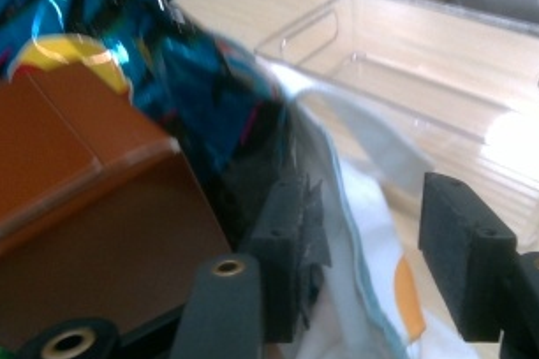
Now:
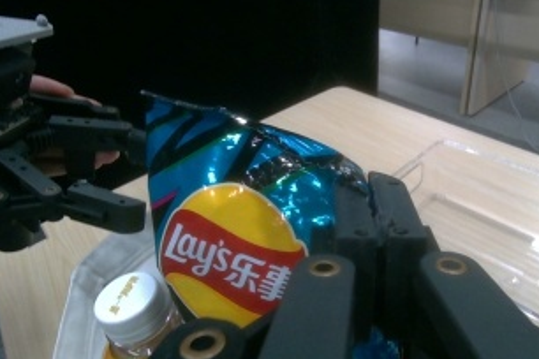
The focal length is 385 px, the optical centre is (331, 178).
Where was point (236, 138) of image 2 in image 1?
moved
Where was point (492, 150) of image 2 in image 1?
[417, 13]
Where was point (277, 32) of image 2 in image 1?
out of view
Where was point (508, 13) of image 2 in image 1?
out of view
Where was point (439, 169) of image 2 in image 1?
[362, 33]
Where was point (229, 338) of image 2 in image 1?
on the gripper
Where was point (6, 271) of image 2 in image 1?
out of view
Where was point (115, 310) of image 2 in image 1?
out of view
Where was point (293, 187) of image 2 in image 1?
moved
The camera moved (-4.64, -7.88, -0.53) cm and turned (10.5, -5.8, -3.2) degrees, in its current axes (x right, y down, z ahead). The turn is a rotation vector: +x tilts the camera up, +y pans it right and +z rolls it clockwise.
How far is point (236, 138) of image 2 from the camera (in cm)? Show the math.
In image 1: it moved, so can't triangulate
Depth by eye ≈ 11.8 cm
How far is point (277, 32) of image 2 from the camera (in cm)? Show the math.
In image 1: out of view, so can't triangulate
Depth by eye ≈ 143.9 cm
